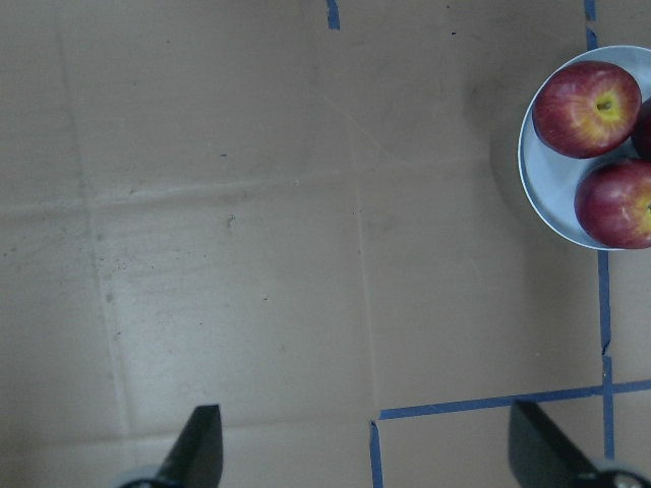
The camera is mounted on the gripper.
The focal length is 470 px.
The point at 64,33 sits 424 mm from the camera.
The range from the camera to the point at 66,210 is 439 mm.
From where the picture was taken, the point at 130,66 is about 428 mm away.
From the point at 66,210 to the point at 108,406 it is 194 mm.
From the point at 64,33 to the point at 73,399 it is 345 mm.
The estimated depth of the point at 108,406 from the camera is 460 mm.
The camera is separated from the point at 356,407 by 466 mm.
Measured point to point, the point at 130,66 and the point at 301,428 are 381 mm apart.
